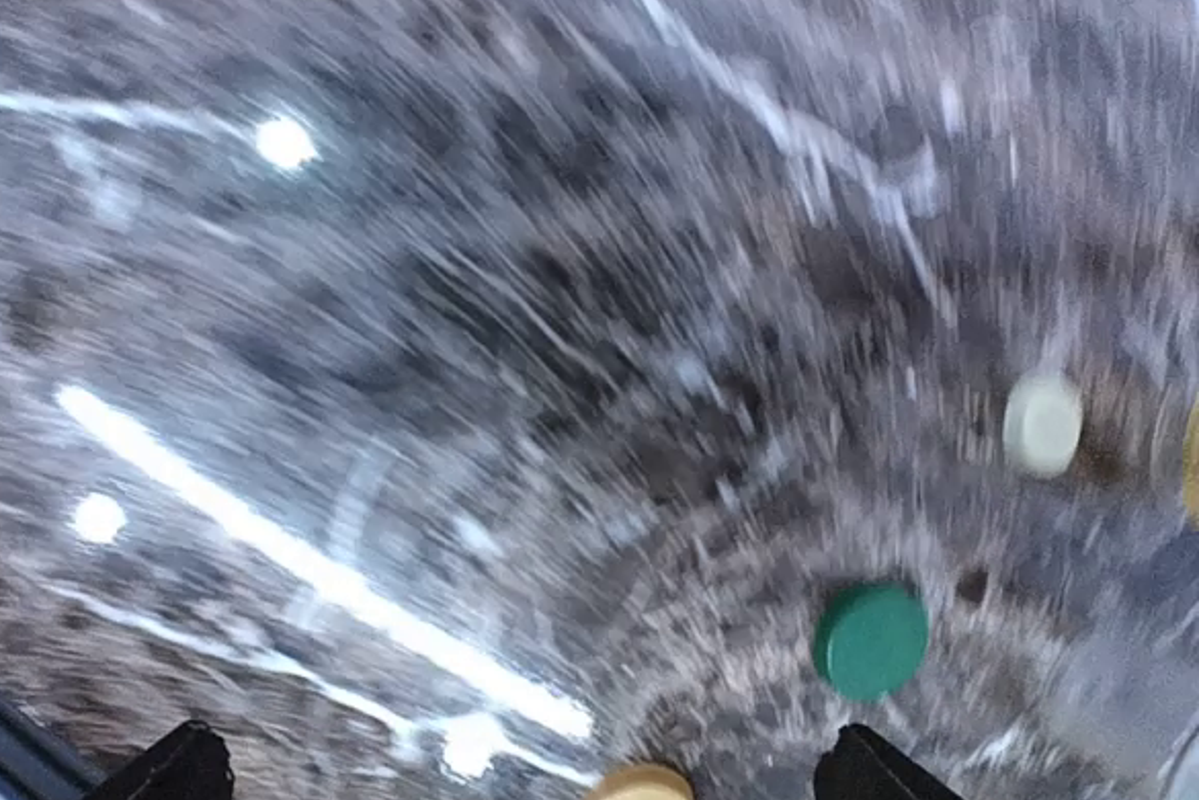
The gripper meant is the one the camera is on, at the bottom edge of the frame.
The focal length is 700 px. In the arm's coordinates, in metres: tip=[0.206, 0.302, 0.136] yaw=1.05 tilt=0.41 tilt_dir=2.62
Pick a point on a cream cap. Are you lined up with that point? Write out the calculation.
Cream cap: at (1042, 423)
Where the gripper would land: (528, 576)
Offset right in the image ~ 0.177 m
Offset up in the image ~ 0.045 m
Image right, in the arm's axes = (cos(yaw), sin(yaw)) = (cos(1.05), sin(1.05)) = (0.498, 0.867)
Image up, in the arm's axes = (-sin(yaw), cos(yaw)) = (-0.867, 0.498)
Move = offset right * image right + offset up * image up = 0.177 * (0.498, 0.867) + 0.045 * (-0.867, 0.498) = (0.049, 0.176) m
New position = tip + move = (0.206, 0.302) + (0.049, 0.176) = (0.255, 0.478) m
Distance to move = sqrt(0.049**2 + 0.176**2) = 0.183 m
Lined up (within 0.02 m)? 0.183 >= 0.02, so no
